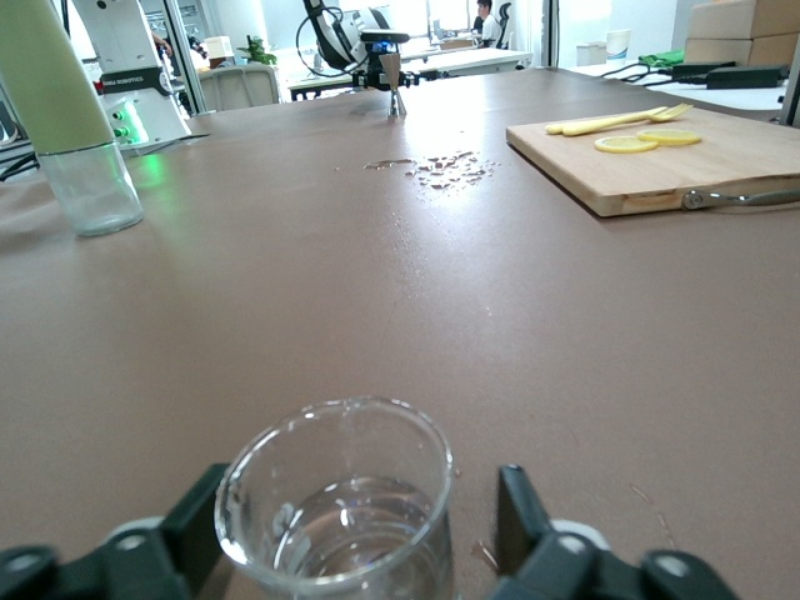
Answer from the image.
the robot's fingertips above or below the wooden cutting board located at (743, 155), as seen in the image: below
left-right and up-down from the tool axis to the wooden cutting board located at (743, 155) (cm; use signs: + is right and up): 30, 15
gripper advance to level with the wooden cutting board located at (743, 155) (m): 0.25
